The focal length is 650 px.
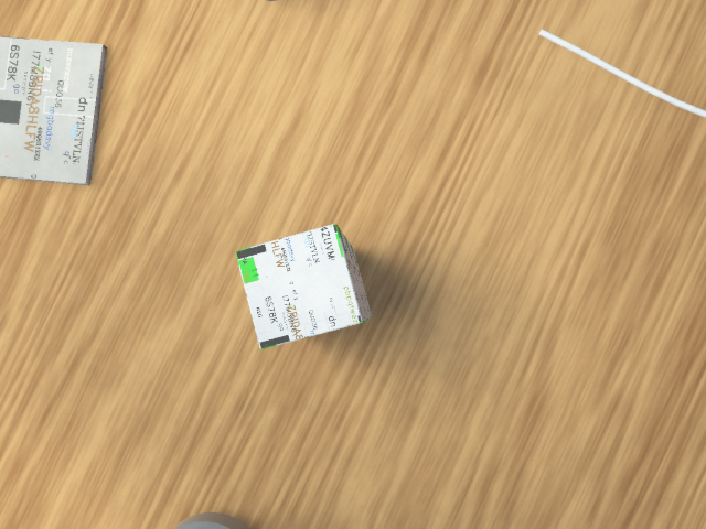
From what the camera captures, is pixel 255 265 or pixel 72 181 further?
pixel 72 181

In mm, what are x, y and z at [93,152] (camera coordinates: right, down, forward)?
(-266, -115, 670)

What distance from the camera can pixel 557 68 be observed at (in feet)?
2.126

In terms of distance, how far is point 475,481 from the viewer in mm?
629

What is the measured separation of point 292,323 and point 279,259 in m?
0.045

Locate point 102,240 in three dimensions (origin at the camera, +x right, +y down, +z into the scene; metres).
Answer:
(-0.255, -0.024, 0.665)

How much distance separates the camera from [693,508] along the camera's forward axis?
2.018ft

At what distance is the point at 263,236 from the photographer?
2.151 ft

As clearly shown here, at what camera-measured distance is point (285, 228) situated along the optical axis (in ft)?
2.148

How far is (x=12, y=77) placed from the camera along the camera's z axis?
0.670 m

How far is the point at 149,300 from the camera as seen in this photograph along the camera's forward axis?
0.659 meters

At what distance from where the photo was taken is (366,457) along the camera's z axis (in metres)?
0.636

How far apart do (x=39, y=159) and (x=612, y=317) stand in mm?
591

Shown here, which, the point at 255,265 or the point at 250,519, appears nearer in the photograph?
the point at 255,265

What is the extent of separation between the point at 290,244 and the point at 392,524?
330 millimetres

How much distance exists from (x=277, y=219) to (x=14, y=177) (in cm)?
27.7

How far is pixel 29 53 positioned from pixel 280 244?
41.1 centimetres

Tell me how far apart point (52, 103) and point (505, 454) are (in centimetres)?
57.2

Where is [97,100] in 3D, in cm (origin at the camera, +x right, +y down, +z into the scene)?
(-26.2, -16.8, 67.1)

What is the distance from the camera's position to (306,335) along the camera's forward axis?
0.446 meters
